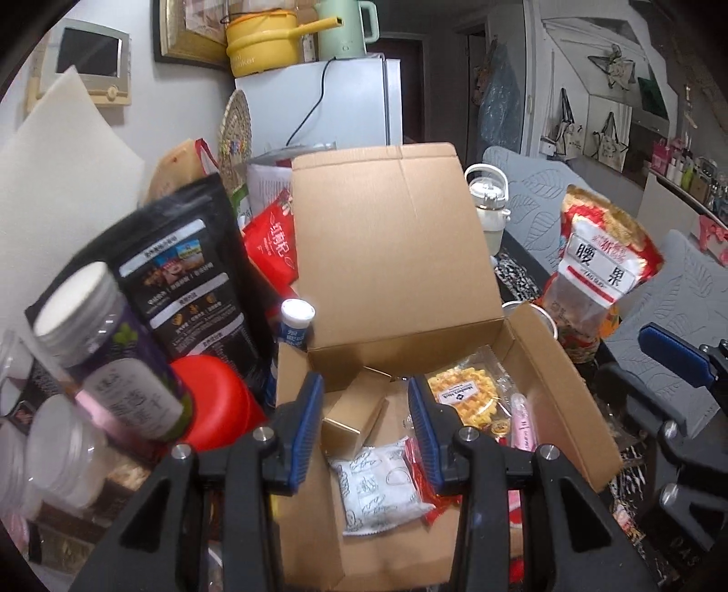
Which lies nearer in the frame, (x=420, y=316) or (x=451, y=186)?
(x=420, y=316)

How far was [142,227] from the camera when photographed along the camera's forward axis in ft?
0.554

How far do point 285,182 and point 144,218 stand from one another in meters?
0.261

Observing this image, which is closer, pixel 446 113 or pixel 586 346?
pixel 586 346

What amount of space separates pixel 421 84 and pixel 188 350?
392.1 cm

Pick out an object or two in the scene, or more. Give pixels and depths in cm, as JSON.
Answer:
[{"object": "open cardboard carton", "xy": [569, 401], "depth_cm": 20.2}, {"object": "black pouch", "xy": [191, 283], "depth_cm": 21.4}, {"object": "white-capped tube", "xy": [296, 324], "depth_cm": 26.2}, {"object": "gold box", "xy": [355, 415], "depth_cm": 24.9}, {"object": "waffle pack", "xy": [464, 394], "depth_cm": 26.0}, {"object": "red lid", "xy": [214, 396], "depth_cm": 17.8}]

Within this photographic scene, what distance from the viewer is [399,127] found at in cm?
76.9

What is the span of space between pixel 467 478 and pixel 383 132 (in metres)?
0.941

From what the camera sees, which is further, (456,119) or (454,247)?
(456,119)

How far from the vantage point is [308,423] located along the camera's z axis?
0.083 m

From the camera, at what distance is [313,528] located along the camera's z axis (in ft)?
0.511

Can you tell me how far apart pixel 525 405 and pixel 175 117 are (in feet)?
2.742

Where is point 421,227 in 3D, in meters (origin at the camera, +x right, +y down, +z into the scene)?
(0.069, -0.095, 0.316)

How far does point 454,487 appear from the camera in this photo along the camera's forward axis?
0.206ft

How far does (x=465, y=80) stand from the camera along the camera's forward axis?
6.773ft

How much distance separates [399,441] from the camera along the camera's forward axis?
0.256m

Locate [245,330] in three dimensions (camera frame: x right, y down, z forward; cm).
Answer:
(-12.3, 2.3, 27.3)

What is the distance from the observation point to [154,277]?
18.7 cm
